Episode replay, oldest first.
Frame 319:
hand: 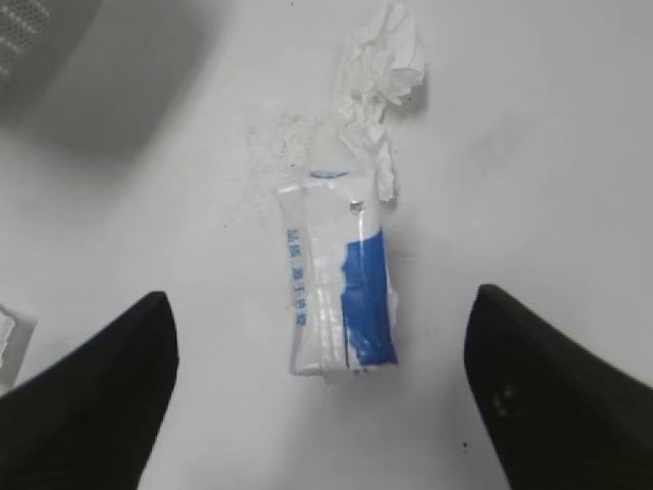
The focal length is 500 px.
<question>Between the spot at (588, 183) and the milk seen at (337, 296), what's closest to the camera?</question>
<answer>milk seen at (337, 296)</answer>
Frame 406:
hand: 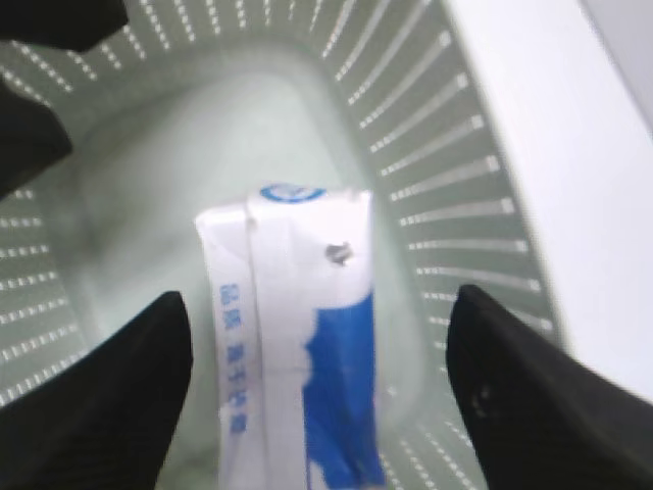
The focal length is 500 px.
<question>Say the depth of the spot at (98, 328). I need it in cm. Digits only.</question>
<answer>23</answer>
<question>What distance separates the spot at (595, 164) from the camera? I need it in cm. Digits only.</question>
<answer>28</answer>
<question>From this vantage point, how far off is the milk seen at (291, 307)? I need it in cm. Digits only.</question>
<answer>11</answer>
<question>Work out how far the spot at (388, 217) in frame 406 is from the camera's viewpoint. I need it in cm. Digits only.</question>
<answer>25</answer>
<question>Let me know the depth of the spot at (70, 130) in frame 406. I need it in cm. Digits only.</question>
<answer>23</answer>
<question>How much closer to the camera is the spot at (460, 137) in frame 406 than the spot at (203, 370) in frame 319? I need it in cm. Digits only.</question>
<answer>9</answer>
